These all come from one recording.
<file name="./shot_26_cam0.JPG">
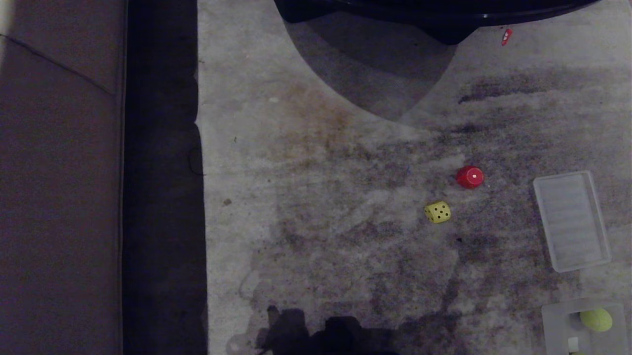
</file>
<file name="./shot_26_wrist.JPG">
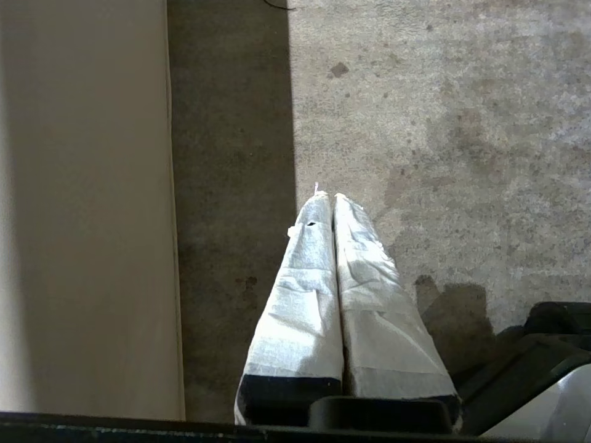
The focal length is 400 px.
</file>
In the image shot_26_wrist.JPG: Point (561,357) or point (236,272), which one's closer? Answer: point (561,357)
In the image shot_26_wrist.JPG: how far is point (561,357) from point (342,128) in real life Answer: 38.0 centimeters
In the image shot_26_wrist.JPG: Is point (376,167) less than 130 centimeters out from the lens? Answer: yep
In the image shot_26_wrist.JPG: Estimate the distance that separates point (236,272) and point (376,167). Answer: 25.3 centimeters
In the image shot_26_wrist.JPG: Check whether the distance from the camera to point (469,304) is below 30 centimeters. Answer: nope
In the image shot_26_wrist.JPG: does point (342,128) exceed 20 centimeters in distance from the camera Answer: yep
